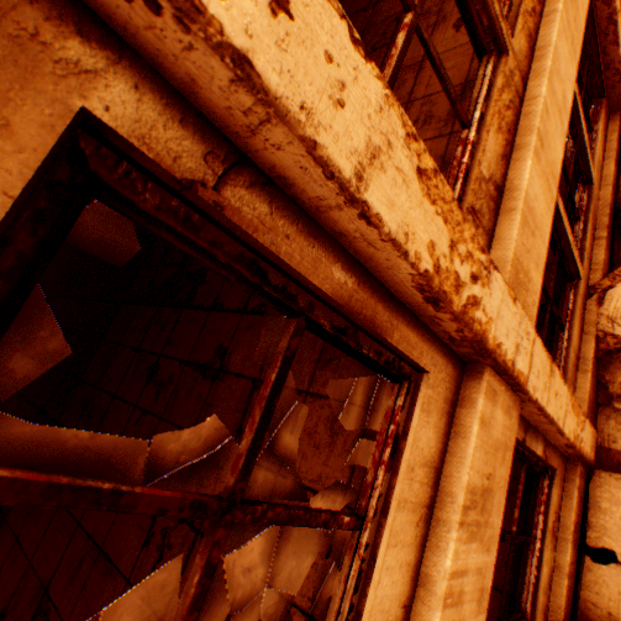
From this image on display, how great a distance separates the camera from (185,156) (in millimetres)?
926

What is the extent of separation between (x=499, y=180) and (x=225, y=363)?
263cm

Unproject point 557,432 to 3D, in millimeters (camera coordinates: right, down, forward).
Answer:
(1986, 979, 3033)

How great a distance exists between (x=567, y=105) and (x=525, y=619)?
4380 millimetres

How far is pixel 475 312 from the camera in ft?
5.47

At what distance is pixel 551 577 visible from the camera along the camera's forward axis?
3769mm

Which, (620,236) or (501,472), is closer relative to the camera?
(501,472)

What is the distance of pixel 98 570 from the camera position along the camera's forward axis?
346cm

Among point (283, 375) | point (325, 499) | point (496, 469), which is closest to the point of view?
point (283, 375)

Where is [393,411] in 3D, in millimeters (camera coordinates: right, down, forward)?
(374, 449, 1746)

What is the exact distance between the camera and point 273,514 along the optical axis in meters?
1.28

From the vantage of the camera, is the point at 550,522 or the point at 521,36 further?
the point at 550,522

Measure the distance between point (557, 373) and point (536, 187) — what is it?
4.51 ft

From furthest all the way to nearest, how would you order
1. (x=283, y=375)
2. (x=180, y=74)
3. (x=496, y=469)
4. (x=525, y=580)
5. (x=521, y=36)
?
(x=525, y=580), (x=521, y=36), (x=496, y=469), (x=283, y=375), (x=180, y=74)

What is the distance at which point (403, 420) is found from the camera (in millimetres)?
1761

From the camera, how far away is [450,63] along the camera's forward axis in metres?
3.43

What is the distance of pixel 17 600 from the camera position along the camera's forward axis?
4.04 m

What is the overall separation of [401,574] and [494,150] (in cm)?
229

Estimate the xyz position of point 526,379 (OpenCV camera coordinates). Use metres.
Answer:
(1.29, 0.41, 2.25)

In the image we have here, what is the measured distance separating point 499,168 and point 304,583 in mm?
2674

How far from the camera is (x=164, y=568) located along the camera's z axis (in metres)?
2.98

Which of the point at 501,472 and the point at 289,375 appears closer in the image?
the point at 501,472

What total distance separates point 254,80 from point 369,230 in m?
0.52
